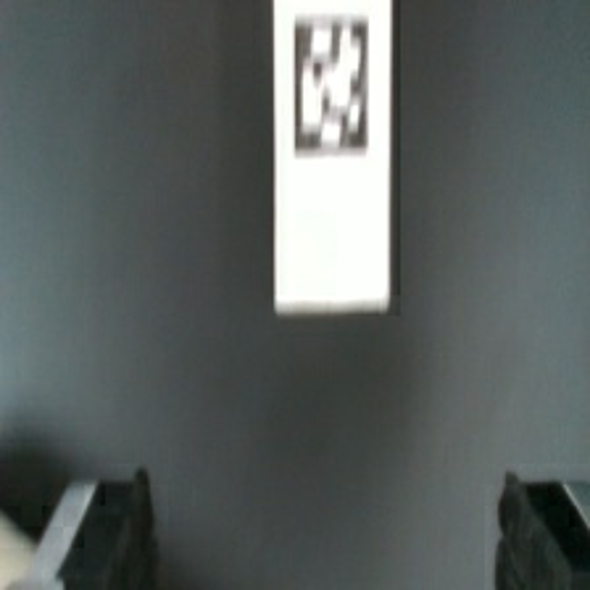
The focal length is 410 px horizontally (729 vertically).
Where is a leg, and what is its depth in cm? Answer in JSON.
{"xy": [335, 225], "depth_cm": 10.9}
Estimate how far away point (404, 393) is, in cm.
14.1
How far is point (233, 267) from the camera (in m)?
0.139
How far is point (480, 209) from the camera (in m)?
0.142
